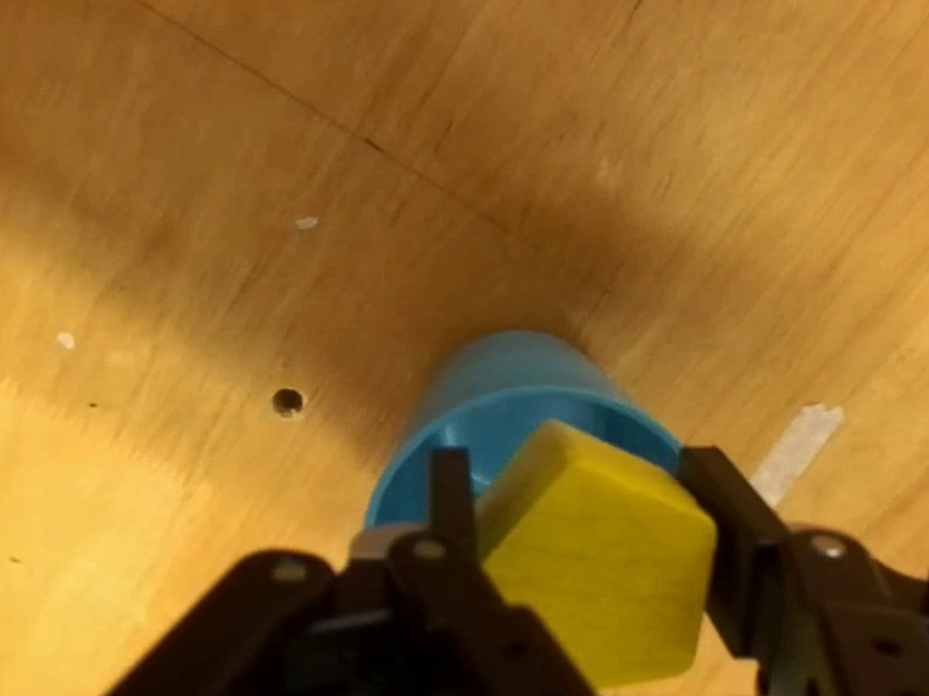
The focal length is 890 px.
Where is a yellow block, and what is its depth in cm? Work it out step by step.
Position in the image: (594, 527)
Edge pixels: (511, 461), (695, 642)
Apparent span = √((695 − 511)² + (642 − 461)²) = 258 px
Physical span ≈ 4.3 cm
Depth = focal length × physical span ÷ apparent span = 890 × 4.3 ÷ 258 = 14.8 cm
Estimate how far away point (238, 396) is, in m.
0.265
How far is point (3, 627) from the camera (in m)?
0.296
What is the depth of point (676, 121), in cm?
23.3
